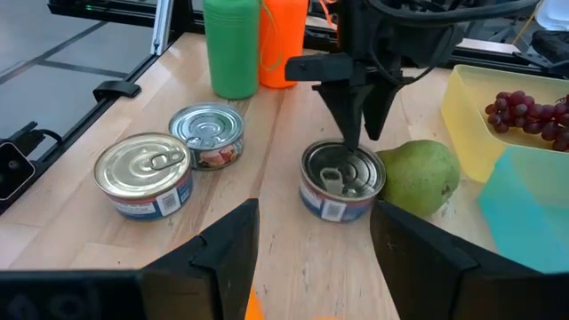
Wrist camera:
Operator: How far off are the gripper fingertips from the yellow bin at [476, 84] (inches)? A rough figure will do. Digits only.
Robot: 17
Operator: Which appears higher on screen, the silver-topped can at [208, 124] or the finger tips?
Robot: the silver-topped can at [208, 124]
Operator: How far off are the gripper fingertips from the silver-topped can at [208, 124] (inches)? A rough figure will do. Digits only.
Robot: 10
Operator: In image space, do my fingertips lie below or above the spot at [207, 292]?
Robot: above
